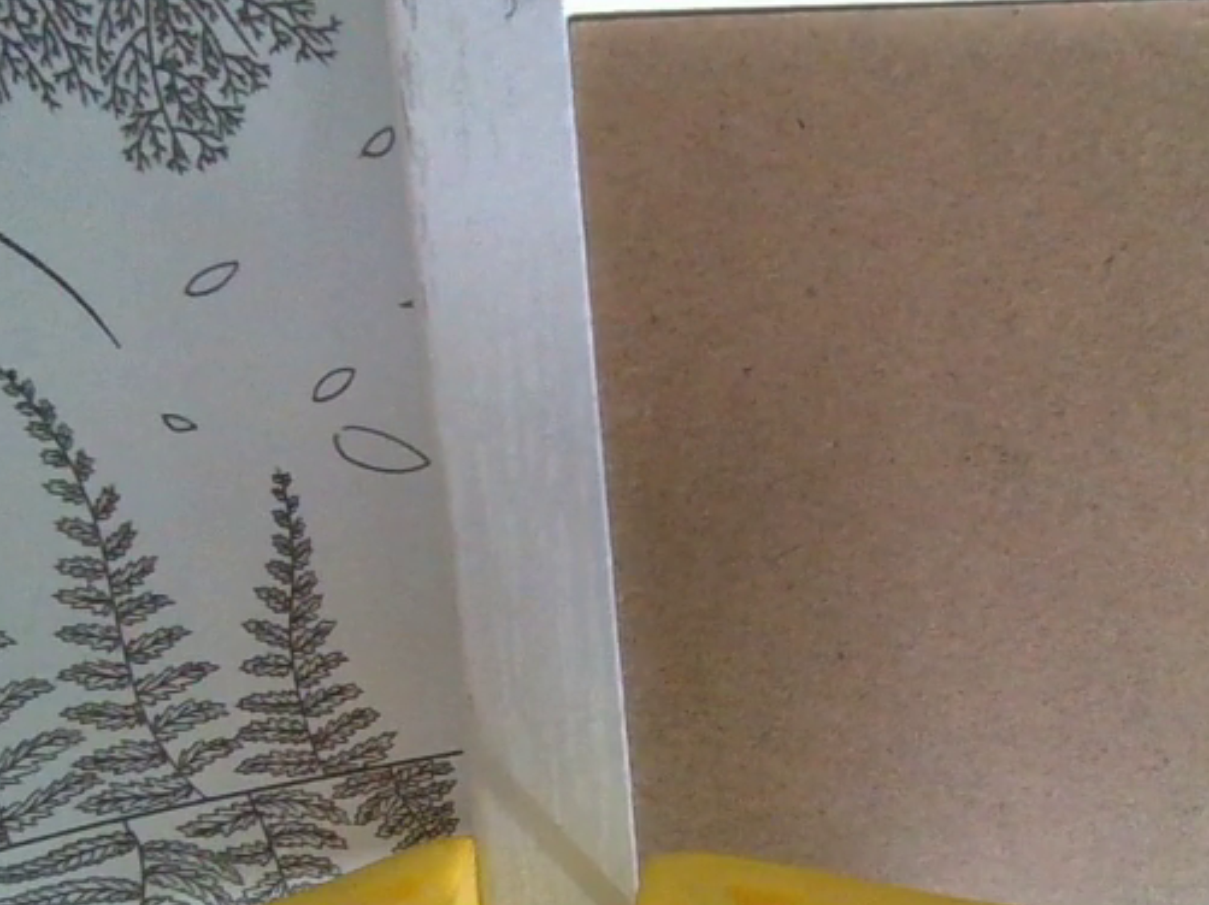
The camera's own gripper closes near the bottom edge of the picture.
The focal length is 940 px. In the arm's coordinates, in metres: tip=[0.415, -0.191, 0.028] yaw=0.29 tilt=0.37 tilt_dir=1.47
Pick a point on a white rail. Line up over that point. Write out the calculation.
White rail: pixel (521, 562)
Going straight down, the gripper lands at: (642, 881)
Offset right in the picture ≈ -0.011 m
Offset up in the picture ≈ 0.033 m
Picture right, in the arm's axes = (cos(yaw), sin(yaw)) = (cos(0.29), sin(0.29)) = (0.958, 0.286)
Picture up, in the arm's axes = (-sin(yaw), cos(yaw)) = (-0.286, 0.958)
Move = offset right × picture right + offset up × picture up = -0.011 × (0.958, 0.286) + 0.033 × (-0.286, 0.958) = (-0.020, 0.028) m
Goal = tip + move = (0.415, -0.191) + (-0.020, 0.028) = (0.395, -0.163) m
Distance to move = √((-0.020)² + 0.028²) = 0.034 m
Lined up before moving (within 0.02 m)? 0.034 ≥ 0.02, so no
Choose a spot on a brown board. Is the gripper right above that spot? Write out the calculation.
Brown board: pixel (979, 439)
Going straight down, the gripper lands at: (642, 881)
Offset right in the picture ≈ 0.037 m
Offset up in the picture ≈ 0.043 m
Picture right, in the arm's axes = (cos(yaw), sin(yaw)) = (cos(0.29), sin(0.29)) = (0.958, 0.286)
Picture up, in the arm's axes = (-sin(yaw), cos(yaw)) = (-0.286, 0.958)
Move = offset right × picture right + offset up × picture up = 0.037 × (0.958, 0.286) + 0.043 × (-0.286, 0.958) = (0.023, 0.052) m
Goal = tip + move = (0.415, -0.191) + (0.023, 0.052) = (0.438, -0.139) m
Distance to move = √(0.023² + 0.052²) = 0.057 m
Lined up (within 0.02 m)? 0.057 ≥ 0.02, so no
